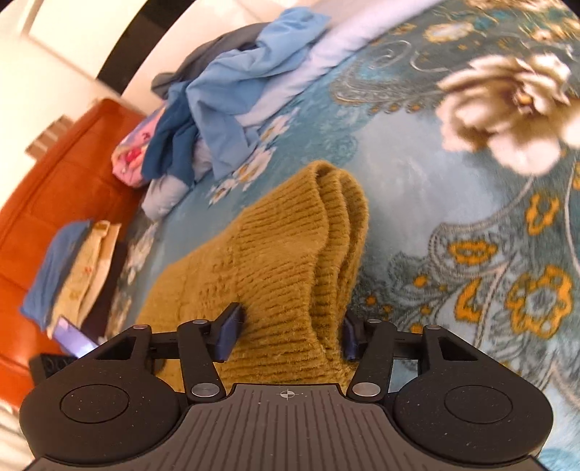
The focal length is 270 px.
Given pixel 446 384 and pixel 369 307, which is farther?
pixel 369 307

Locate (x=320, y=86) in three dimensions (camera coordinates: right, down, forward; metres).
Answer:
(0.056, -0.266, 0.385)

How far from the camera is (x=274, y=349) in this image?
11.5cm

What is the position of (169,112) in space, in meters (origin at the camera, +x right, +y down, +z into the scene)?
(-0.274, -0.317, 0.533)

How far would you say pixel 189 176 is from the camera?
1.647 ft

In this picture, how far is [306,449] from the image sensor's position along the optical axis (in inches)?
1.58

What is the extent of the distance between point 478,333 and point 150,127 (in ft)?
4.241

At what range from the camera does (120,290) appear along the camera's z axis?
2.359 ft

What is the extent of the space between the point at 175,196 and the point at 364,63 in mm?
491

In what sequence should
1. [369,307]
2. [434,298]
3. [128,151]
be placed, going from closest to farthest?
[434,298] → [369,307] → [128,151]

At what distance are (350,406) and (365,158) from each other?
21.7cm

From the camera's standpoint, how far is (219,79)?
0.385 metres

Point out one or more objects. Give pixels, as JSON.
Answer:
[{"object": "orange-brown headboard", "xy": [51, 203]}]

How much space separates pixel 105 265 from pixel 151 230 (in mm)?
211

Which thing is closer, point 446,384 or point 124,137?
point 446,384

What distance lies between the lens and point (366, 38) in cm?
34.1

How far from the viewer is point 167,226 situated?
616mm

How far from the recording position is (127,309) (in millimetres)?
578
